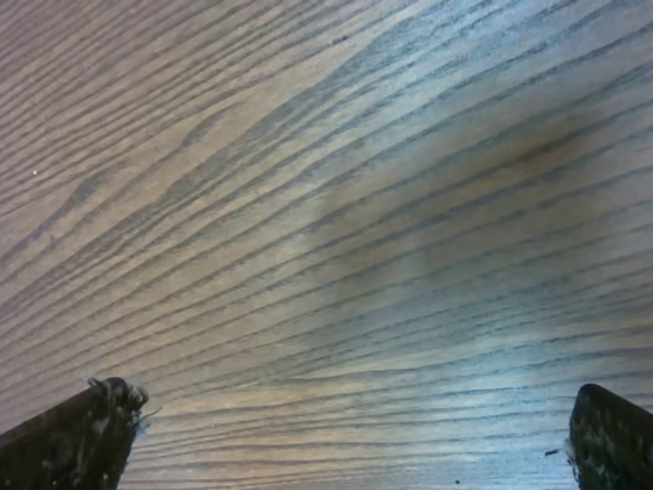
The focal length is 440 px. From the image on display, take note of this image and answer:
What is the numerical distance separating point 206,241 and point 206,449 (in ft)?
0.390

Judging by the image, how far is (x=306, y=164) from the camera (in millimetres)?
175

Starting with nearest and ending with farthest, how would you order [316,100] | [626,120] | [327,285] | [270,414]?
[626,120] < [316,100] < [327,285] < [270,414]

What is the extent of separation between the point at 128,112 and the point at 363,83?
107 mm

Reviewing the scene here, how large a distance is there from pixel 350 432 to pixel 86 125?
186mm

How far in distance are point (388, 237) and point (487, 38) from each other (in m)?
0.078

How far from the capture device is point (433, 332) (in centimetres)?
17.7

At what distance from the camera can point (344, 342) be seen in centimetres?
19.3

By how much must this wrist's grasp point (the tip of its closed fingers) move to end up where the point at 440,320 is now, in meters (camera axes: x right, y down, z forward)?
(0.039, -0.004, 0.079)

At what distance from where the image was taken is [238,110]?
0.179 metres

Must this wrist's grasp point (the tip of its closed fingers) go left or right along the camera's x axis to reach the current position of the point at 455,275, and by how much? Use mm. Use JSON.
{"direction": "right", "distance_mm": 43}

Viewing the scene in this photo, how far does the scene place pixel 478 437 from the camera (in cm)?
18.3

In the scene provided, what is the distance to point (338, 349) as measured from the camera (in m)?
0.195

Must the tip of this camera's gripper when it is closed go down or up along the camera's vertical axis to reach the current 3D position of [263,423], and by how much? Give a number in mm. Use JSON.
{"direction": "down", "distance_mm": 55}

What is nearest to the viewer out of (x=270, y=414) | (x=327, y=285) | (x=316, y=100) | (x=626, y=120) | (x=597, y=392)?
(x=597, y=392)

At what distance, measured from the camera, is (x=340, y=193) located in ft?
0.570

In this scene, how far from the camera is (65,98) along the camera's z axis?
0.208 m

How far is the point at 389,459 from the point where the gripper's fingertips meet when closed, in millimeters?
127

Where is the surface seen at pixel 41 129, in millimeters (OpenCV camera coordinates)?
(-134, -55, 218)

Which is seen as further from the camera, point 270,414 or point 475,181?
point 270,414

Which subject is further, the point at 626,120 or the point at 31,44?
the point at 31,44

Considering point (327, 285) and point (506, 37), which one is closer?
point (506, 37)

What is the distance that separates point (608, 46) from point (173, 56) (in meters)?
0.159

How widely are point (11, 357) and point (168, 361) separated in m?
0.115

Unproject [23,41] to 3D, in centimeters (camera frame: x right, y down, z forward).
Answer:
(-13.5, -9.1, 20.7)

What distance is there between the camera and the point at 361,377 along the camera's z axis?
19.5 centimetres

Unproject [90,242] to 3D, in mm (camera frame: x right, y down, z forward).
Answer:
(-117, -1, 228)
